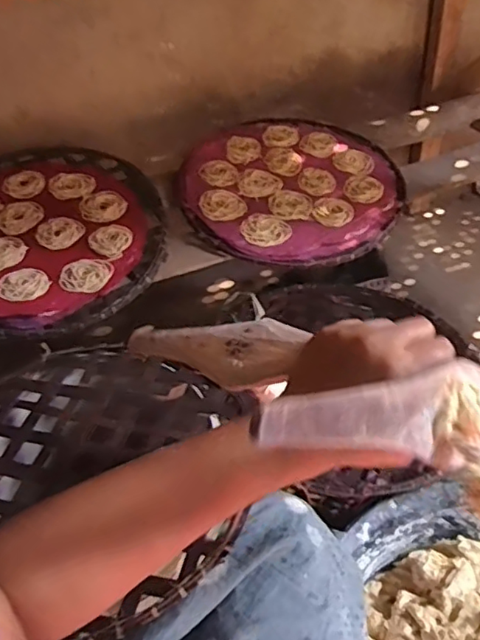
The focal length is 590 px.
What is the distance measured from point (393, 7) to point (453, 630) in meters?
1.171

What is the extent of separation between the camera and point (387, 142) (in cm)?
116.7

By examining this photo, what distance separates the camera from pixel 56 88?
1.148 metres

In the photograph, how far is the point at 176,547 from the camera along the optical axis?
38.3 cm

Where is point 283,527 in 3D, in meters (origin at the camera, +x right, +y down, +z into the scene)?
(0.044, 0.208, 0.602)

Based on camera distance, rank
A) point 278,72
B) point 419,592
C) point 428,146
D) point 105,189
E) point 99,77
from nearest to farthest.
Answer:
point 419,592, point 105,189, point 99,77, point 278,72, point 428,146

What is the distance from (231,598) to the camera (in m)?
0.565

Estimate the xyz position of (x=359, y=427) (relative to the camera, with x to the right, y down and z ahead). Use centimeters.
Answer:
(6.3, 5.6, 31.2)

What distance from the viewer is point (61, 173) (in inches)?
40.51

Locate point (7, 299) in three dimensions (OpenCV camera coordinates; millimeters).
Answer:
(-337, -30, 855)

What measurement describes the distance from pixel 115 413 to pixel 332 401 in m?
0.419

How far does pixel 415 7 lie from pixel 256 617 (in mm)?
1248

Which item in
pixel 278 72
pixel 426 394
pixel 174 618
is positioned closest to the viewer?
pixel 426 394

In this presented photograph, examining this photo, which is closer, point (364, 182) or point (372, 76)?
point (364, 182)

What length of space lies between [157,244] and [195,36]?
0.512 m

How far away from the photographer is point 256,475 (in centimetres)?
38.1

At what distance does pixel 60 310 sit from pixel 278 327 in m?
0.468

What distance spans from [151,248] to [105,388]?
31.0 cm

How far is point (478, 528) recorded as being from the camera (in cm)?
82.1

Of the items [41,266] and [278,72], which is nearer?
[41,266]

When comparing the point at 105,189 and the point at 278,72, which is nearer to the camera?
the point at 105,189

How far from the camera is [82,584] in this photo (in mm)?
360

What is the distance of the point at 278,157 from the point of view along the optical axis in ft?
3.534
